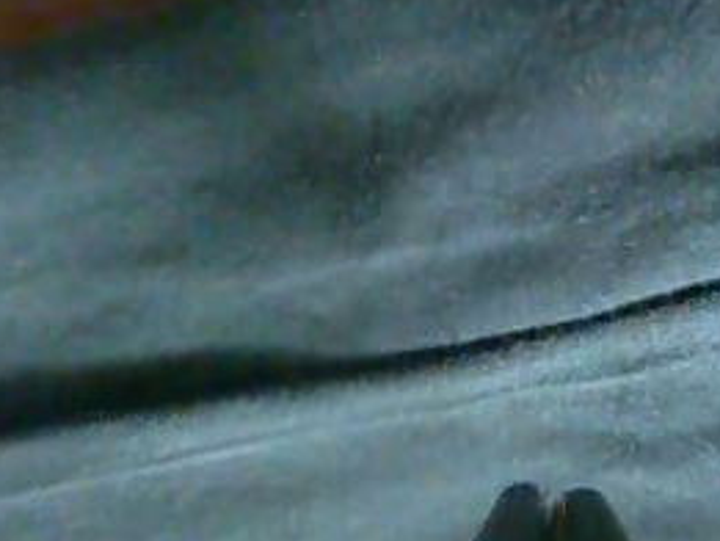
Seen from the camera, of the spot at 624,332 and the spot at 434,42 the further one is the spot at 624,332.
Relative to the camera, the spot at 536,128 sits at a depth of 4.5 inches.
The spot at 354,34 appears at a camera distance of 4.5 inches.
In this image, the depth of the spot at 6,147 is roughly 5.2 inches.
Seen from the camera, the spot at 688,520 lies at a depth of 5.9 inches.
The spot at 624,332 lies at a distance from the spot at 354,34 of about 2.3 inches.
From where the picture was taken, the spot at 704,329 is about 5.1 inches away.
